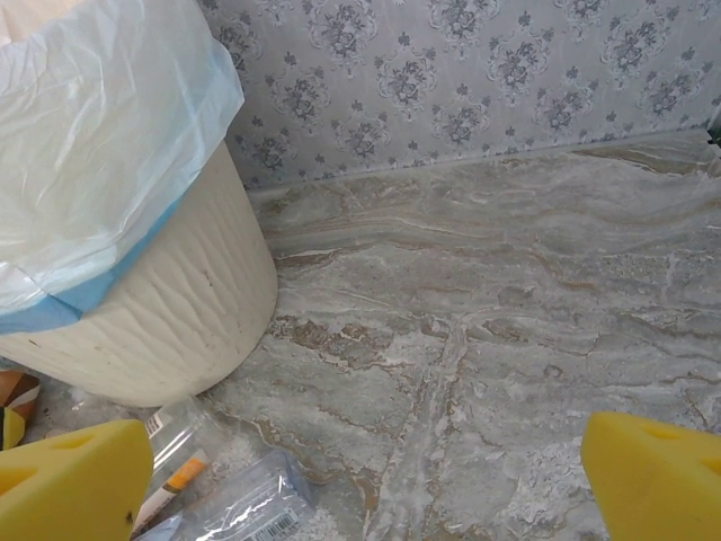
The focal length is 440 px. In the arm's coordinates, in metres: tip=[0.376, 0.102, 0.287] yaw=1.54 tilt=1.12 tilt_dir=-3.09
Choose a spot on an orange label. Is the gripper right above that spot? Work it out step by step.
Orange label: pixel (194, 467)
Spot straight below the gripper: below the picture
Error right in the picture ≈ -0.169 m
Error up in the picture ≈ 0.061 m
Picture right, in the arm's axes = (cos(yaw), sin(yaw)) = (cos(1.54), sin(1.54)) = (0.031, 1.000)
Picture up, in the arm's axes = (-sin(yaw), cos(yaw)) = (-1.000, 0.031)
Move = error right × picture right + error up × picture up = -0.169 × (0.031, 1.000) + 0.061 × (-1.000, 0.031) = (-0.066, -0.167) m
Target = tip + move = (0.376, 0.102) + (-0.066, -0.167) = (0.310, -0.065) m
Distance to move = √((-0.066)² + (-0.167)²) = 0.180 m
Lined up (within 0.02 m)? 0.180 ≥ 0.02, so no
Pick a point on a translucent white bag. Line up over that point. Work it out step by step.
Translucent white bag: pixel (121, 96)
Spot straight below the gripper: below the picture
Error right in the picture ≈ -0.106 m
Error up in the picture ≈ 0.154 m
Picture right, in the arm's axes = (cos(yaw), sin(yaw)) = (cos(1.54), sin(1.54)) = (0.031, 1.000)
Picture up, in the arm's axes = (-sin(yaw), cos(yaw)) = (-1.000, 0.031)
Move = error right × picture right + error up × picture up = -0.106 × (0.031, 1.000) + 0.154 × (-1.000, 0.031) = (-0.157, -0.101) m
Target = tip + move = (0.376, 0.102) + (-0.157, -0.101) = (0.219, 0.001) m
Distance to move = √((-0.157)² + (-0.101)²) = 0.187 m
Lined up before the move (within 0.02 m)? 0.187 ≥ 0.02, so no
